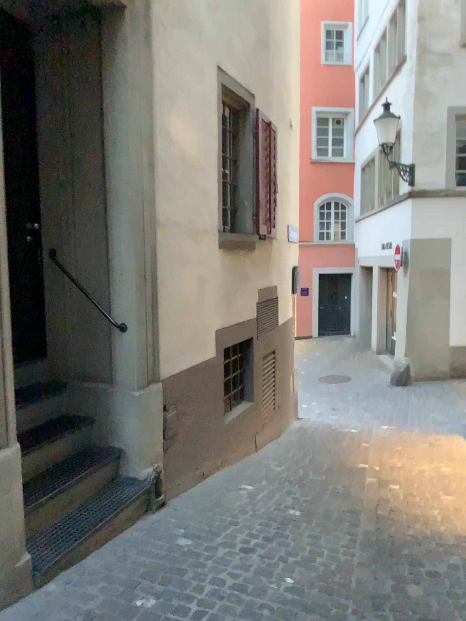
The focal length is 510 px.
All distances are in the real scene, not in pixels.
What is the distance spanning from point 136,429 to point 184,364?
0.73m

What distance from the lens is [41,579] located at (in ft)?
7.87

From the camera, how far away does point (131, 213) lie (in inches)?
126

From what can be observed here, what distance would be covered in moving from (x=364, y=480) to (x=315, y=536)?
1310 mm

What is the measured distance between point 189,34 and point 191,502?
341cm

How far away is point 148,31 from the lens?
3.13 metres

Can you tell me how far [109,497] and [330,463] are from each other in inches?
93.0

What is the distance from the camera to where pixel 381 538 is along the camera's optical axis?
323cm

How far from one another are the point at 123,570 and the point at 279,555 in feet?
2.85

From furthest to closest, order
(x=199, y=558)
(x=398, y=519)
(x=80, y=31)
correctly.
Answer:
(x=398, y=519)
(x=80, y=31)
(x=199, y=558)

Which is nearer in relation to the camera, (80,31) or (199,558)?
(199,558)

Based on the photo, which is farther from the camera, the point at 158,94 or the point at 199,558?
the point at 158,94

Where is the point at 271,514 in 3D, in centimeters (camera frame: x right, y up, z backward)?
(27, -142, -347)

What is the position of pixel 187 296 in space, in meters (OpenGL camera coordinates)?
(-0.34, 0.06, -3.91)

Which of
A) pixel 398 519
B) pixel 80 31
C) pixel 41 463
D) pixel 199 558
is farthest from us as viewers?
pixel 398 519

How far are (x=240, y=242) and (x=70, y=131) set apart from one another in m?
2.00

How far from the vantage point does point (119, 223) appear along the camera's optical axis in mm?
3227

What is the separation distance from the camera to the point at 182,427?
387 centimetres

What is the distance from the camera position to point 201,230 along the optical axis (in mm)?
4145

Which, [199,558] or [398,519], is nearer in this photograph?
[199,558]

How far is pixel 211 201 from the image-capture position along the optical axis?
14.2 feet

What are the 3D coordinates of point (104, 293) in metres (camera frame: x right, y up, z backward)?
(-0.85, 0.07, -3.41)

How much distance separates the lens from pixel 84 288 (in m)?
3.43
